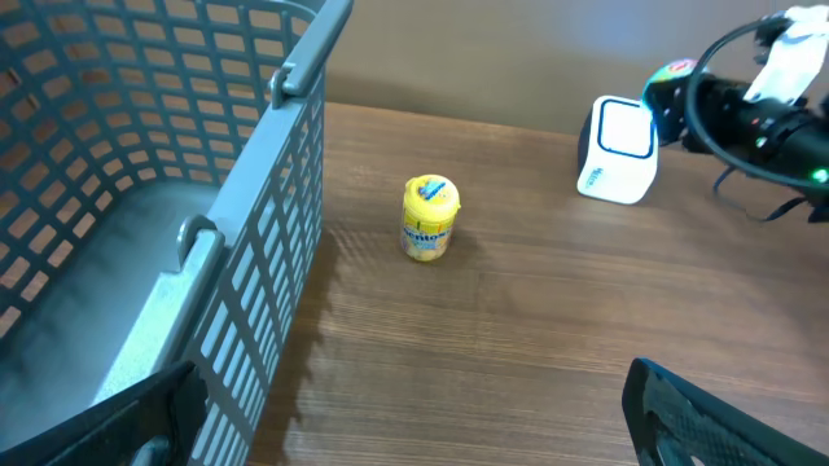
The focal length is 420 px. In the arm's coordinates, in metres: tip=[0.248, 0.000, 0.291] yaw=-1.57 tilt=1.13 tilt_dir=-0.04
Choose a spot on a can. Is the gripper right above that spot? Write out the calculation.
Can: at (430, 198)
Spot straight below the gripper: below the image
Error right in the image: about 0.033 m
Error up in the image: about 0.257 m
Image right, in the arm's axes = (cos(yaw), sin(yaw)) = (cos(-1.57), sin(-1.57)) = (0.001, -1.000)
Image up, in the arm's axes = (-sin(yaw), cos(yaw)) = (1.000, 0.001)
Move = error right * image right + error up * image up = 0.033 * (0.001, -1.000) + 0.257 * (1.000, 0.001) = (0.257, -0.033) m
Target = tip + move = (0.248, 0.000) + (0.257, -0.033) = (0.505, -0.033) m
Length of the move = sqrt(0.257^2 + (-0.033)^2) = 0.259 m
Lined up (within 0.02 m)? 0.259 >= 0.02, so no
